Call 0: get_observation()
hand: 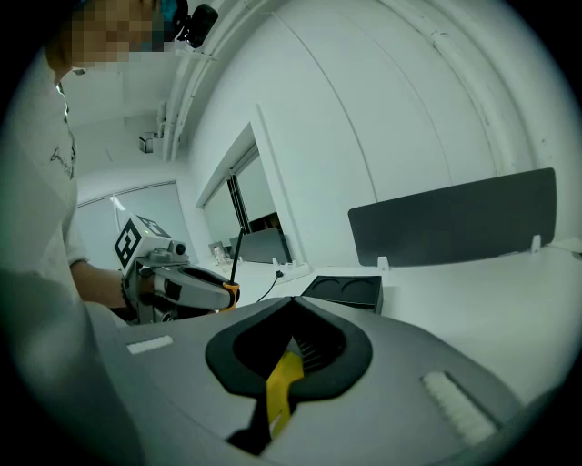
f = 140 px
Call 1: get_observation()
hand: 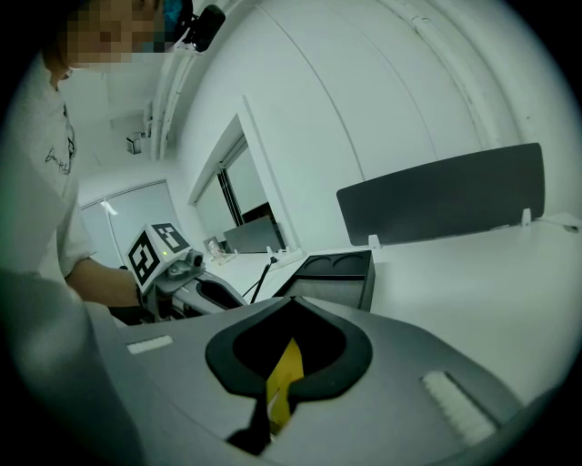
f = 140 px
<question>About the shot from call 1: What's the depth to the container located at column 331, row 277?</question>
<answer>31.6 cm</answer>
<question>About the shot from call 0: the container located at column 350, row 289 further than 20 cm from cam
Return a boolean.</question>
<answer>true</answer>
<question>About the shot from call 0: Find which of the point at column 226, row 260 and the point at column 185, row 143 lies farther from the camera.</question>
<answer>the point at column 185, row 143</answer>
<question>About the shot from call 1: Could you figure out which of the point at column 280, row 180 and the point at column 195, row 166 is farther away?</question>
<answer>the point at column 195, row 166</answer>
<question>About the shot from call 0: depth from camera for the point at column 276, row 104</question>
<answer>65.7 cm</answer>
